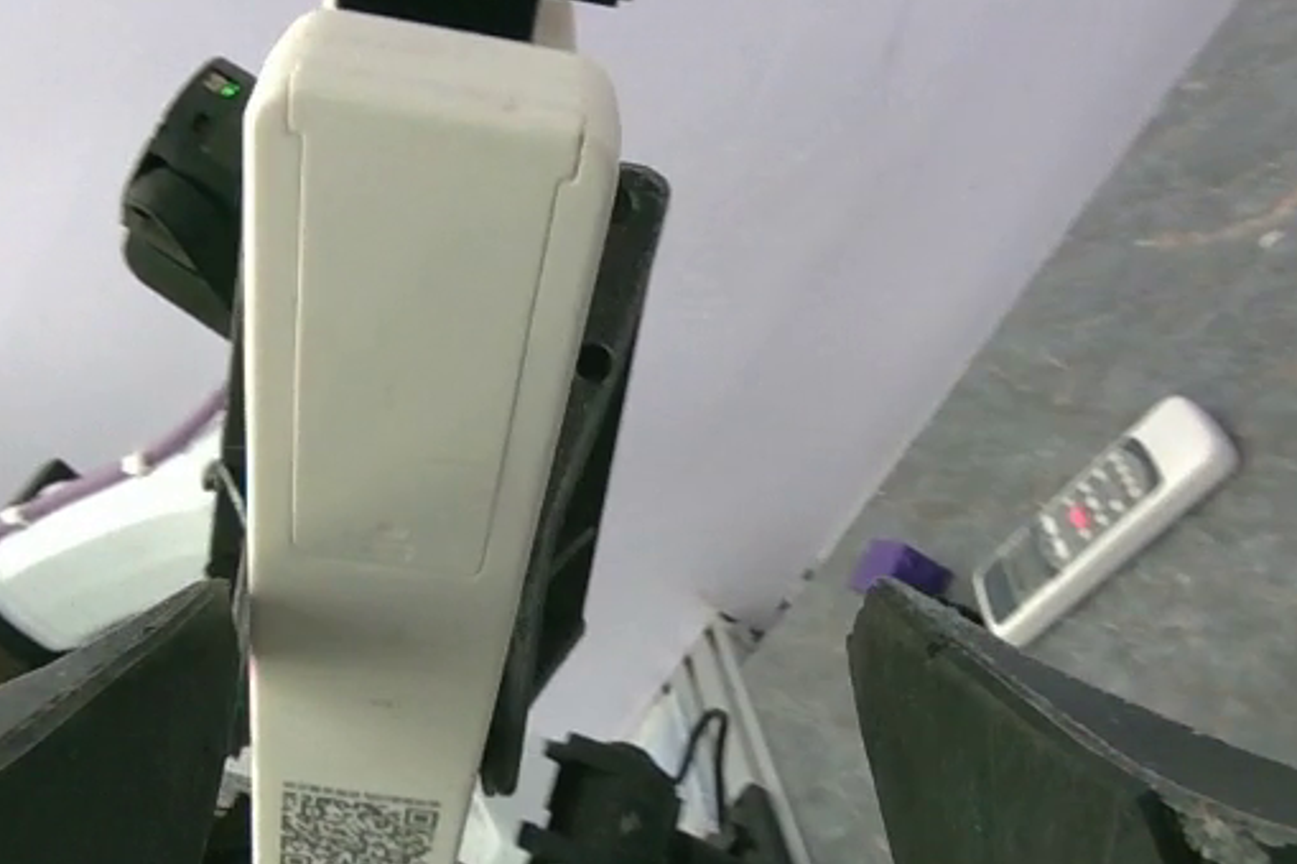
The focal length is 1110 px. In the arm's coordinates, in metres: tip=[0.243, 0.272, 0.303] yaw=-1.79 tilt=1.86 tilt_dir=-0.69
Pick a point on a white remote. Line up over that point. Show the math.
White remote: pixel (1165, 465)
Where the gripper would land: (543, 598)
Gap right in the picture ≈ 0.072 m
Gap up in the picture ≈ 0.315 m
Picture right, in the arm's axes = (cos(yaw), sin(yaw)) = (cos(-1.79), sin(-1.79)) = (-0.217, -0.976)
Picture up, in the arm's axes = (-sin(yaw), cos(yaw)) = (0.976, -0.217)
Move = gap right * picture right + gap up * picture up = 0.072 * (-0.217, -0.976) + 0.315 * (0.976, -0.217) = (0.292, -0.139) m
Goal = tip + move = (0.243, 0.272) + (0.292, -0.139) = (0.535, 0.133) m
Distance to move = sqrt(0.292^2 + (-0.139)^2) = 0.323 m
Lined up already (within 0.02 m)? 0.323 >= 0.02, so no
